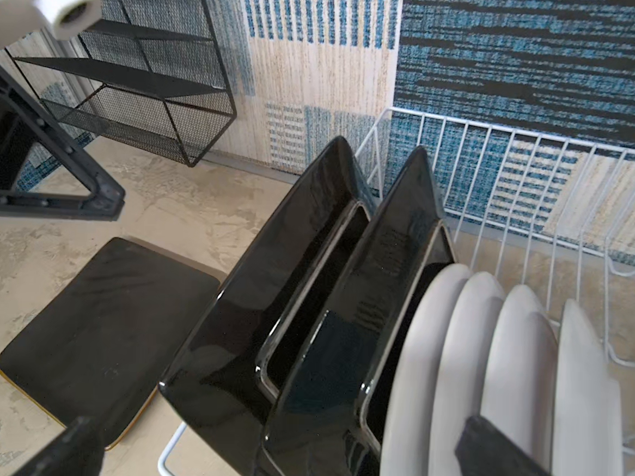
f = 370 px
### How far in front of the tool tip does the black plate seen at (325,426) sit along the tool axis, ignoring sideways offset?
[1] 3 centimeters [2] 6 centimeters
2

### Sideways, where's the black plate seen at (325,426) compared to the fingertips?
[1] left by 2 centimeters [2] right by 2 centimeters
2

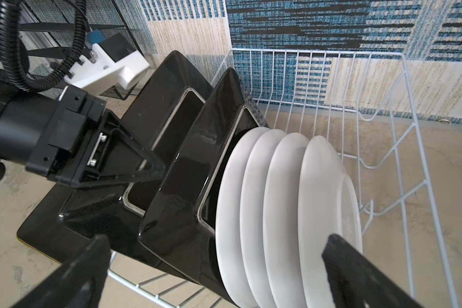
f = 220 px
### How far in front of the tool tip does the plate seen at (254,180) sit along the tool axis, ignoring sideways offset?
[1] 11 centimeters [2] 7 centimeters [3] 5 centimeters
1

### Sideways, where's the plate seen at (254,180) compared to the fingertips?
[1] left by 4 centimeters [2] right by 4 centimeters
2

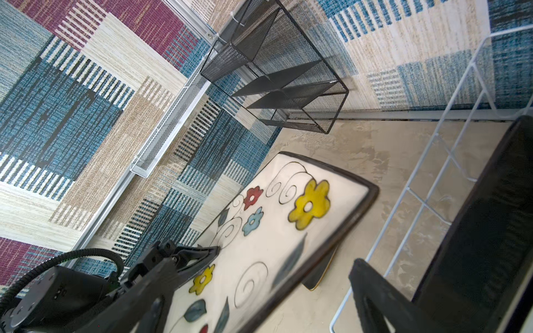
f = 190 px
### How far in front of the tool tip does the square floral plate seen at (304,200) sit along the tool axis, ignoring sideways offset?
[1] 7 centimeters [2] 29 centimeters [3] 57 centimeters [4] 15 centimeters
1

### Sideways, where's the square floral plate seen at (304,200) compared to the fingertips?
[1] left by 4 centimeters [2] right by 4 centimeters
2

